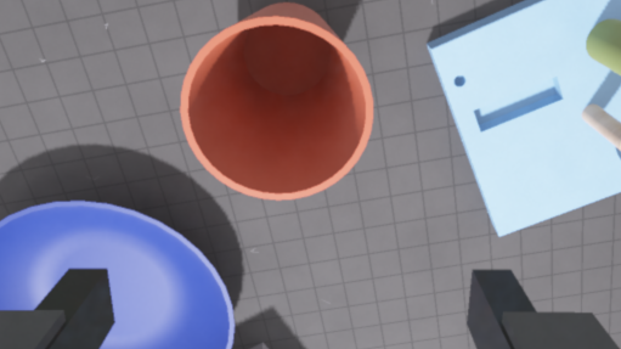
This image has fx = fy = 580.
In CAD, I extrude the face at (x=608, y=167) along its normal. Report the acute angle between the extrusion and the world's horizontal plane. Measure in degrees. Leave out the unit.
90
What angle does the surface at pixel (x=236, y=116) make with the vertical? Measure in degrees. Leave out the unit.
6
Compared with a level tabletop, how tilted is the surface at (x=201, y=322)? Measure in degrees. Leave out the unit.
35
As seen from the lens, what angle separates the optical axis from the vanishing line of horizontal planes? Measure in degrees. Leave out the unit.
65
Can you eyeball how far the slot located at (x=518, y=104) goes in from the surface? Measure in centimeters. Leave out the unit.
1
